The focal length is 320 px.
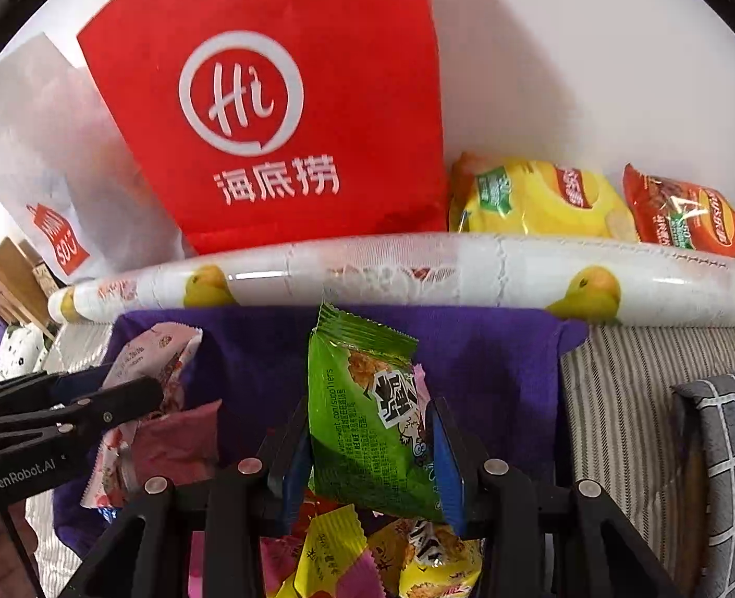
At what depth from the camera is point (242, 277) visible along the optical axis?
0.192 meters

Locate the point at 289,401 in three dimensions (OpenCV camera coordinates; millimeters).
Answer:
(-48, 62, 185)

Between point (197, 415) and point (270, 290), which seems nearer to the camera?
point (197, 415)

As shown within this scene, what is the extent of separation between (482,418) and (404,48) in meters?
0.195

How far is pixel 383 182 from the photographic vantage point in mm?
187

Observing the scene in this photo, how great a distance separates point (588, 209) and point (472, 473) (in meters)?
0.227

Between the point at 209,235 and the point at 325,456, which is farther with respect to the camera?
the point at 209,235

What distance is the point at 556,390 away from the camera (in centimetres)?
13.4

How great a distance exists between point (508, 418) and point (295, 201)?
18.7 cm

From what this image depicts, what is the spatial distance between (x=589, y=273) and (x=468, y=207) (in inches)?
3.79

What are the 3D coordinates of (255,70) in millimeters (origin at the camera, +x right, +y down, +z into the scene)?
(-60, -125, 134)

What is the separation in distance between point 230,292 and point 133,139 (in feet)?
0.478

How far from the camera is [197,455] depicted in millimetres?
144

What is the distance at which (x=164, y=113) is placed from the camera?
15.4 cm

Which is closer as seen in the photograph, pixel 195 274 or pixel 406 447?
pixel 406 447

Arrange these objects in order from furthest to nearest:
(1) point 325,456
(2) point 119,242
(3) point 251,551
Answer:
(2) point 119,242 > (1) point 325,456 > (3) point 251,551

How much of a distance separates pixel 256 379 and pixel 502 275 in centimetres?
16.5

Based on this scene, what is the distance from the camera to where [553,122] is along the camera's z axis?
0.739 feet

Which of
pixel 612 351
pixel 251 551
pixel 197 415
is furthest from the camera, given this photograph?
pixel 612 351

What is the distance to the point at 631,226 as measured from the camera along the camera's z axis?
0.644 feet

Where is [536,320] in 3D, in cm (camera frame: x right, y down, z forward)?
(9.3, 1.0, 15.8)

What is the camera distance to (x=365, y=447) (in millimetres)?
92

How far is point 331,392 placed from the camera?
94 mm
